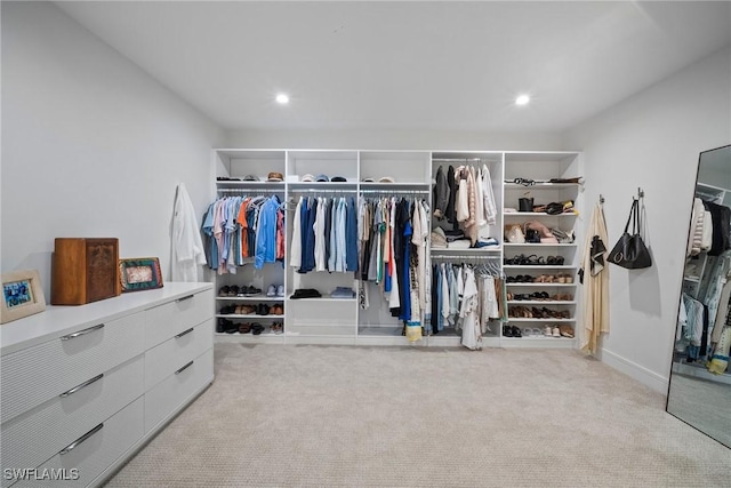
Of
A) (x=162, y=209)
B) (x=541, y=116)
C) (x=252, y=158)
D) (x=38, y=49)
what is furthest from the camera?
(x=252, y=158)

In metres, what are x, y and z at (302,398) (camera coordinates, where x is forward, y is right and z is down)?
(2.13, -0.48, 1.17)

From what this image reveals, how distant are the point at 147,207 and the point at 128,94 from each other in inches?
33.3

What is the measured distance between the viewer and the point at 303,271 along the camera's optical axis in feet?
10.2

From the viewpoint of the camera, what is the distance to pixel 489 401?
6.93 ft

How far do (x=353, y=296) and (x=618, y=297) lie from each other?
2594 mm

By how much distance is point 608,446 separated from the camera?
5.45ft

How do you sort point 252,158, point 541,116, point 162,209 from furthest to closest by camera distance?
point 252,158 > point 541,116 > point 162,209

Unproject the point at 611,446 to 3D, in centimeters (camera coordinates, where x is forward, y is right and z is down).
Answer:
(166, 145, 119)

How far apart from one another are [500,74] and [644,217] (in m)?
1.74

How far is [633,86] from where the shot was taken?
2377 millimetres

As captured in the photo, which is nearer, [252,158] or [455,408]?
[455,408]

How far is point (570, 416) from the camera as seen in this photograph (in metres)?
1.94

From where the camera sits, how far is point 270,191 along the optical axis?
3.41 meters

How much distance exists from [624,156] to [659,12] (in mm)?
1375

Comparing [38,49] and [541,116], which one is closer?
[38,49]

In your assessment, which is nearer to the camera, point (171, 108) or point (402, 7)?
point (402, 7)

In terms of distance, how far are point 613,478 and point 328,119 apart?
352 cm

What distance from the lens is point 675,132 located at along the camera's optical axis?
219 cm

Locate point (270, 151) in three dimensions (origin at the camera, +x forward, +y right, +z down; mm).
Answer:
(3209, -1086, -1053)

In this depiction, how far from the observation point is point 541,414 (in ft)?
6.43

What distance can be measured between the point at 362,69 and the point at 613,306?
3131 mm

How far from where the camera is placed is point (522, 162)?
353 cm
